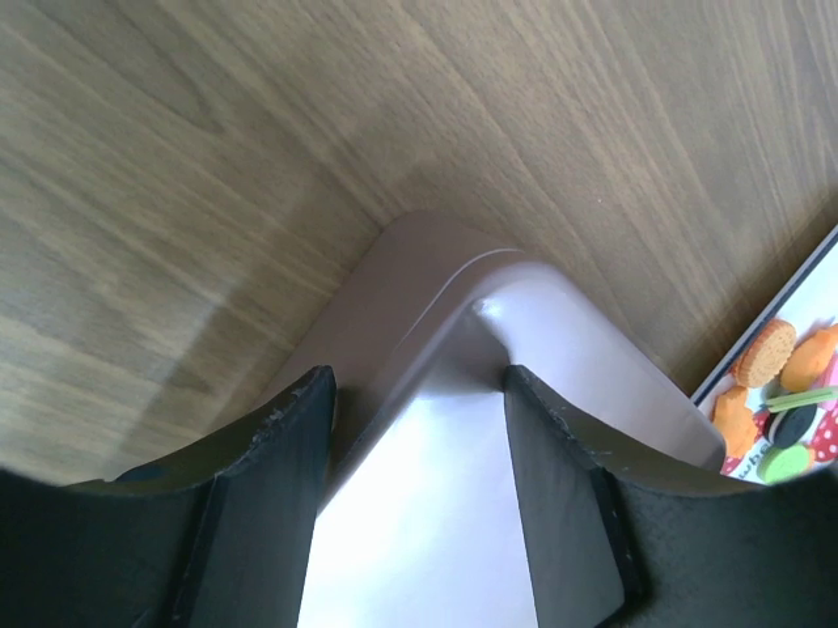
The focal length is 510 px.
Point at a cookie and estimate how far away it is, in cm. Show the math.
Location: (765, 352)
Opposite edges: (740, 387), (792, 325)
Apparent size = √((792 - 740)² + (387 - 325)²) = 81 px
Real size ≈ 5.0 cm
Depth = focal length × real size / apparent size = 510 × 5.0 / 81 = 31.5 cm
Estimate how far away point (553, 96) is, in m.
0.20
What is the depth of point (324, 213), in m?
0.17
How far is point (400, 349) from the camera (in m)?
0.14
